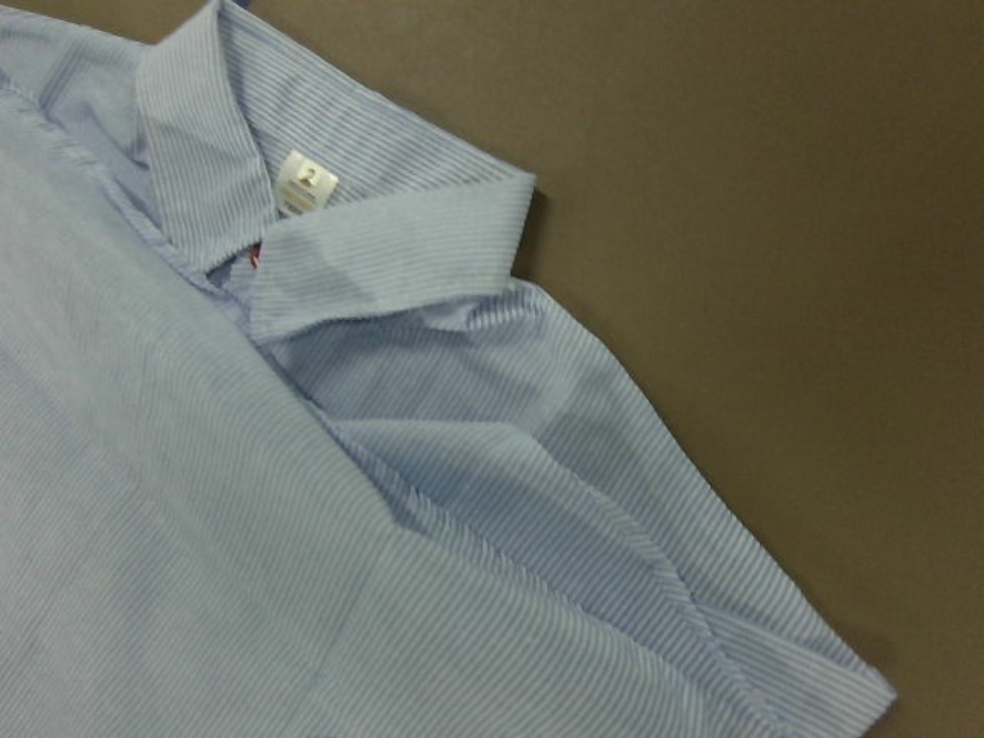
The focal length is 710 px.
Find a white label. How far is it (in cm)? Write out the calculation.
Position in the image: (305, 185)
Opposite edges: (286, 214), (316, 163)
Size in the image = sqrt((316 - 286)**2 + (214 - 163)**2) = 59 px
Physical size ~ 2.3 cm
Distance from the camera = focal length * physical size / size in the image = 710 * 2.3 / 59 = 27.7 cm
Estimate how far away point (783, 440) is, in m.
0.235
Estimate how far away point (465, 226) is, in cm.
25.0
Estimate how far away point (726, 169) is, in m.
0.246
